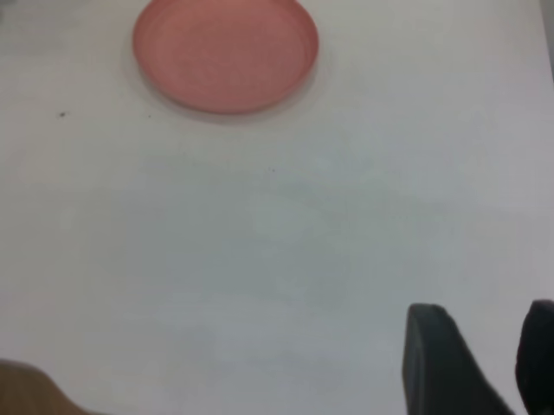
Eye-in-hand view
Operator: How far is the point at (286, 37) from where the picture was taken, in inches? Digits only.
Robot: 24.0
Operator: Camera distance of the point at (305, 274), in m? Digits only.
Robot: 0.463
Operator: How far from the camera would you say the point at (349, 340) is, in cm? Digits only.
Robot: 43.6
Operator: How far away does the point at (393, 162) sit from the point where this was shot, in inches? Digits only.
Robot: 21.0
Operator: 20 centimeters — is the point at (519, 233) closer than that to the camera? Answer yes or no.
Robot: No.
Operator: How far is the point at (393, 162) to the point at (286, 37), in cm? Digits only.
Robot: 20.1
